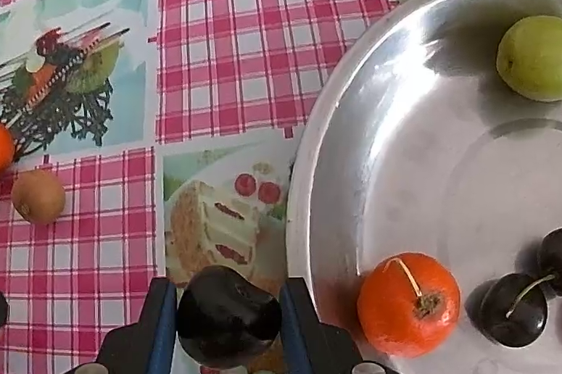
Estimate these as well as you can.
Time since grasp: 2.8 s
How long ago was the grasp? The grasp was 2.8 s ago.
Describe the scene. A gripper holds a shiny, dark round fruit above a pink and white checked tablecloth printed with food pictures. To the right, a large metal dish holds an orange-red fruit, a green one and dark ones with stems. A round brown fruit and part of an orange one sit on the cloth at the left.
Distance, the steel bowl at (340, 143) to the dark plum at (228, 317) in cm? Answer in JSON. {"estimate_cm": 8.3}
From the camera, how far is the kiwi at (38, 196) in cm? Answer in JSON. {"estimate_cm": 18.6}
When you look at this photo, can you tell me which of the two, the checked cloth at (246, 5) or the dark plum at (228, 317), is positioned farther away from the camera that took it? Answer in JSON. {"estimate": "checked cloth"}
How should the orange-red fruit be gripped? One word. Gently
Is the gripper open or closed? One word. Closed
